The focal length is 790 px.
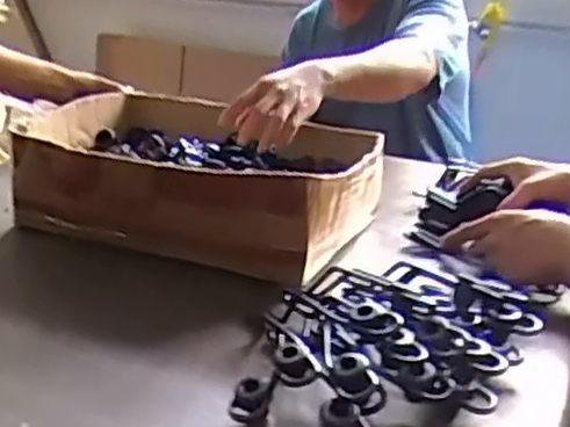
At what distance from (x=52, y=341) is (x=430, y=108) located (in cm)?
91.5

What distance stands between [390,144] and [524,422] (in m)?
0.74

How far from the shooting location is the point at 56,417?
25.99 inches

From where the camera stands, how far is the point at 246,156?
109.9 cm

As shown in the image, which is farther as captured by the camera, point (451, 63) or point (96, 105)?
point (451, 63)

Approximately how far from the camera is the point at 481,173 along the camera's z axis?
108.3cm

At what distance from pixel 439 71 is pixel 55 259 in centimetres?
73.0

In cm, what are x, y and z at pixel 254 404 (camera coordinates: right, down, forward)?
(-2.5, 15.9, 66.1)

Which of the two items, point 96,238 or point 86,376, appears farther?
point 96,238

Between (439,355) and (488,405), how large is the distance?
0.194 ft

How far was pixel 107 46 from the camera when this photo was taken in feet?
9.07

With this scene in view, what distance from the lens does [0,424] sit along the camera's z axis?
0.65 meters

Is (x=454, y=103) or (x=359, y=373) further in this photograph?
(x=454, y=103)

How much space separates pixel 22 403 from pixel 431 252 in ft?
1.86

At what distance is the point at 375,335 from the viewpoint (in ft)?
2.34

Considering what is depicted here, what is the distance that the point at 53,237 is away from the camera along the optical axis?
3.486ft

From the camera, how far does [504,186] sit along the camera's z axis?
1.07 m

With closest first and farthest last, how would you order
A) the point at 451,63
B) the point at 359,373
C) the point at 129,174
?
the point at 359,373
the point at 129,174
the point at 451,63

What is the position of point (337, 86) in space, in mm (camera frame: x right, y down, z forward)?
(83, -203, 1274)

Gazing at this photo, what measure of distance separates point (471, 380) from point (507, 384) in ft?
0.19

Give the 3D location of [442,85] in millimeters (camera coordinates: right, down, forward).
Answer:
(283, -230, 1436)

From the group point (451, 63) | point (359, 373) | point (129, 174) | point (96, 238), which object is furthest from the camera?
point (451, 63)

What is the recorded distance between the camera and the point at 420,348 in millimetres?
698
